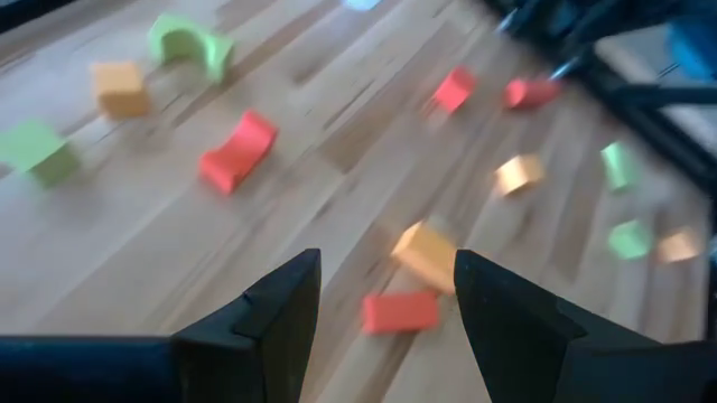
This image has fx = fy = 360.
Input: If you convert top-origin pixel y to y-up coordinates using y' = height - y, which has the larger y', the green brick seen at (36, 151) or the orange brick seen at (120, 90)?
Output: the orange brick
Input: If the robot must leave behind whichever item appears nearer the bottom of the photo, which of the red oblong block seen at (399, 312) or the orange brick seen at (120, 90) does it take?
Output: the orange brick
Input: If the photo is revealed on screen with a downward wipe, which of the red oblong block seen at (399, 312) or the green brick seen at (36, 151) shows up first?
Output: the green brick
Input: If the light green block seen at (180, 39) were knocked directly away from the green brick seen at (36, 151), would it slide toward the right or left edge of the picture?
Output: right
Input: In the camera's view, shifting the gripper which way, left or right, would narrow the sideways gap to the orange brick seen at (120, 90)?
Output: left
